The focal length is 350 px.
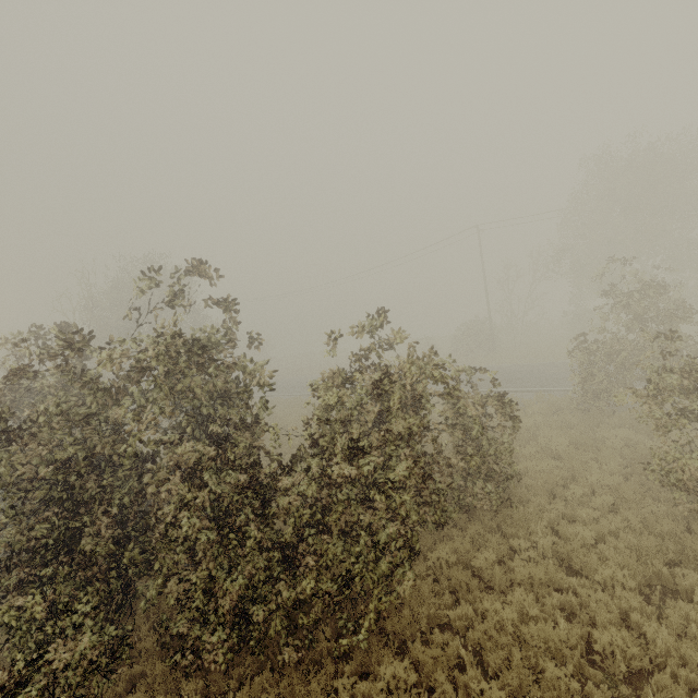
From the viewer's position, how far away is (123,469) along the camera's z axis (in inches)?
303

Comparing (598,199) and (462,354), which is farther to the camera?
(462,354)

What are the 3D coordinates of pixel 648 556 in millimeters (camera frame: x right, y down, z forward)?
(5954, 4132, 6941)

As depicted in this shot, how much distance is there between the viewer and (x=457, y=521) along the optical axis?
30.6 ft

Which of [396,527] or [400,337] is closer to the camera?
[396,527]

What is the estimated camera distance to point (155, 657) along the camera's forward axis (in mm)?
6723

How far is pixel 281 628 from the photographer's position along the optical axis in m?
6.10

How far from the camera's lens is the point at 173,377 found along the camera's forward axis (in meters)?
7.17

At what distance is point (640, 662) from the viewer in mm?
5293

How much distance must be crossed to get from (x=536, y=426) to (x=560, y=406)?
7.07 ft

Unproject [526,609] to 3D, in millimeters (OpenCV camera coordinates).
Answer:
(3235, 4748, 6371)

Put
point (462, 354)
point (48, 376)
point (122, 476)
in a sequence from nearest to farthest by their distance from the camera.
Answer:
1. point (122, 476)
2. point (48, 376)
3. point (462, 354)

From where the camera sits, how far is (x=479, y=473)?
9.10 m

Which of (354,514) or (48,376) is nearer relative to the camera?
(354,514)

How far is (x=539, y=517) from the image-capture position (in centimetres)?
891

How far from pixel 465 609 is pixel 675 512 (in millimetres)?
5646

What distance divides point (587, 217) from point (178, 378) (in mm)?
32072

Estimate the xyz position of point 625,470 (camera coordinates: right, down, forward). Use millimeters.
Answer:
(8101, 3563, 10227)

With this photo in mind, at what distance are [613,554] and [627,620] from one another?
139 cm

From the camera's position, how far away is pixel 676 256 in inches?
929

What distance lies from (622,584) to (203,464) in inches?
332

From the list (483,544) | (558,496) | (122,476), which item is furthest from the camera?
(558,496)

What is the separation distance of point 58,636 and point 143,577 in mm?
2863
